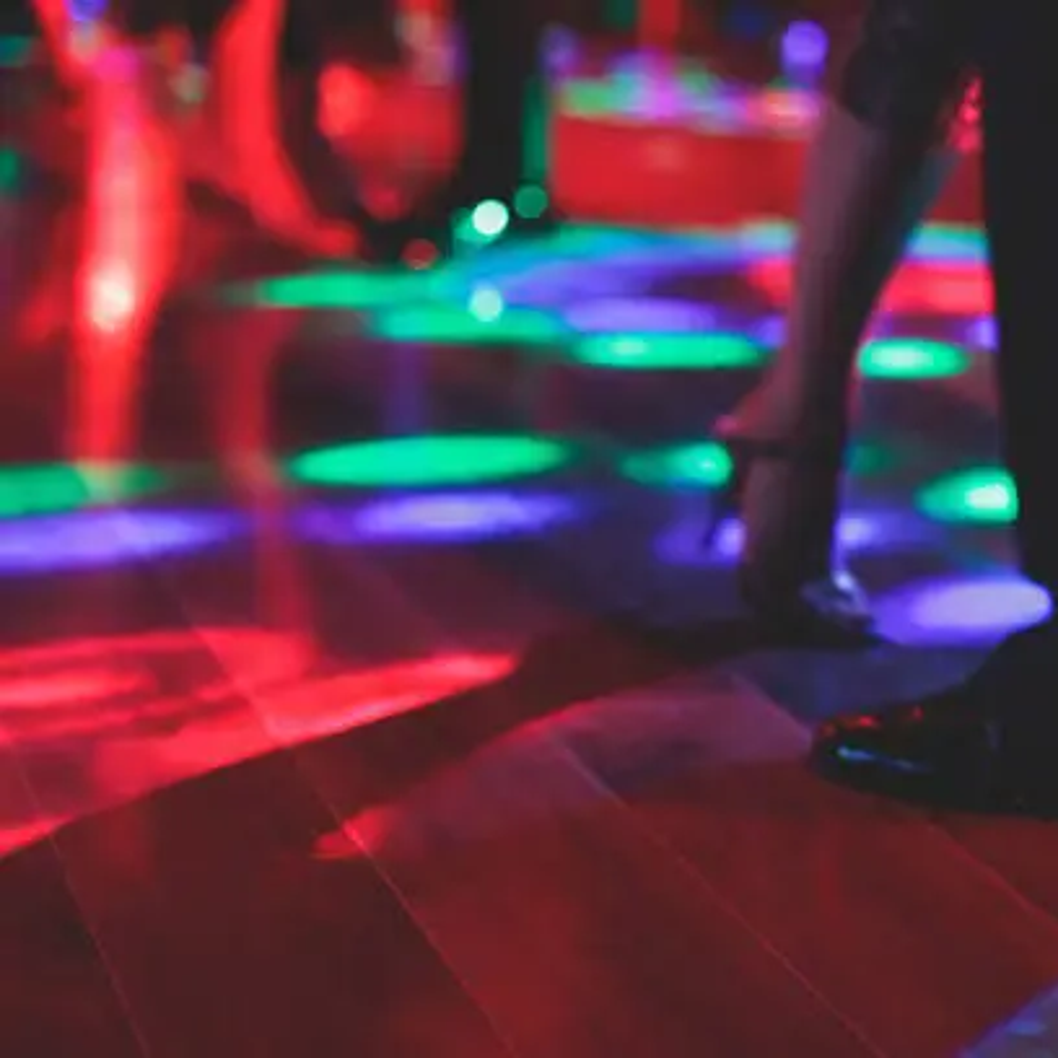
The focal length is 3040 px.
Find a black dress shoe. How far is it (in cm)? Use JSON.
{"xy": [1015, 768], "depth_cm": 198.4}
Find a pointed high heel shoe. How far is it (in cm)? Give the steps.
Position in the image: (787, 576)
Edges: (748, 436), (828, 644)
Size in the image = √((828 − 748)² + (644 − 436)²) = 223 px
Physical size ≈ 16.9 cm
Distance = focal length × physical size / size in the image = 3040 × 16.9 / 223 = 230.4 cm
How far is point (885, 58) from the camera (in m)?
2.141
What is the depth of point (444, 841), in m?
1.924
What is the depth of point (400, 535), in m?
2.557
